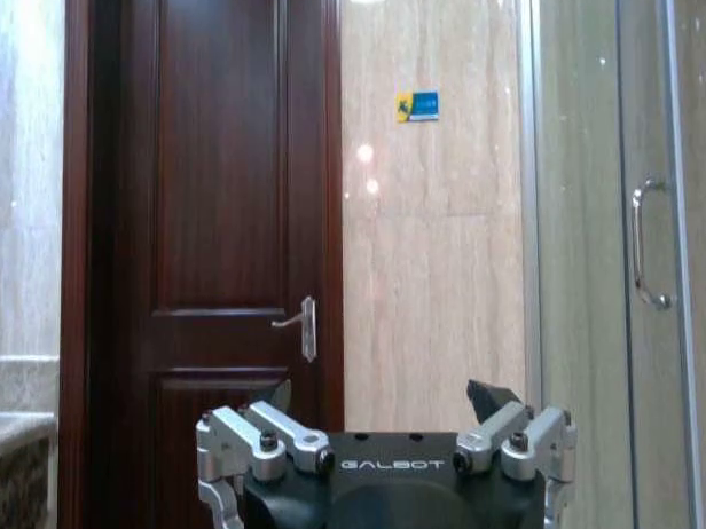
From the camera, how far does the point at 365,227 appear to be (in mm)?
1057

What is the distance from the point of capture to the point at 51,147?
1148 mm

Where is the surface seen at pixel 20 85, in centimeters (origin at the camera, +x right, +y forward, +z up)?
(-100.0, 116.4, 40.4)

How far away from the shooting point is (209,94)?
1.22 metres

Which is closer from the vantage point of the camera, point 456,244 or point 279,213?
point 456,244

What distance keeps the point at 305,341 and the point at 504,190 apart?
667 millimetres

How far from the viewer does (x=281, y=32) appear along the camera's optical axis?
1211 millimetres

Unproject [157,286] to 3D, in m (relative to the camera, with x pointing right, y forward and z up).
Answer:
(-0.612, 1.196, -0.052)

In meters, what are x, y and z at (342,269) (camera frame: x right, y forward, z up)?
(-0.027, 1.045, -0.010)

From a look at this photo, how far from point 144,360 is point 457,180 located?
1.04 meters

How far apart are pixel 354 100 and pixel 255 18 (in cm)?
42.4

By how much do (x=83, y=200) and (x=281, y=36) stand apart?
696mm

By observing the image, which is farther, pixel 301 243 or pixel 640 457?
pixel 301 243

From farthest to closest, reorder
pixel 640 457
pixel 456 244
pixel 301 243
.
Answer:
pixel 301 243 > pixel 456 244 > pixel 640 457

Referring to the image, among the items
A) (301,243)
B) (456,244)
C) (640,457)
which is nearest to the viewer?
(640,457)

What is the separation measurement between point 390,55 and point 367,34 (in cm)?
8.1

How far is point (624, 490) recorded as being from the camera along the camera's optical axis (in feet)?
2.12

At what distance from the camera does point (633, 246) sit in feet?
2.12

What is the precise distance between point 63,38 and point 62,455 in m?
0.92

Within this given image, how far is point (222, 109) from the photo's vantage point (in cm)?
121.0

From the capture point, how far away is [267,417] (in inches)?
5.94

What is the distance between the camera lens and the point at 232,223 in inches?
46.89

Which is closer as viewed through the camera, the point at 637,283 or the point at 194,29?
the point at 637,283
